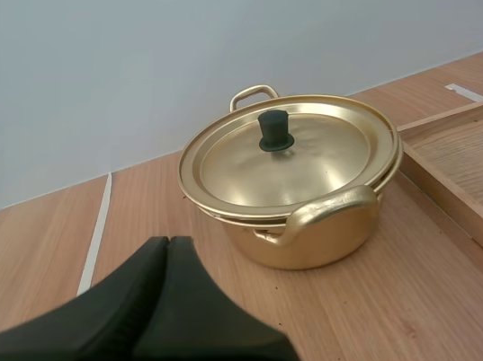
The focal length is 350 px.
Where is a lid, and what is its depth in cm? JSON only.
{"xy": [282, 152], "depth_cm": 26.6}
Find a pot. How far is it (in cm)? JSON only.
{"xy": [292, 171], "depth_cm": 24.9}
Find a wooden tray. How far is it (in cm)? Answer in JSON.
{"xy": [449, 146], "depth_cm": 32.2}
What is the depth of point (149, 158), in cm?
50.7
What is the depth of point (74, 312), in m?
0.07
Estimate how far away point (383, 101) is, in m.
0.45
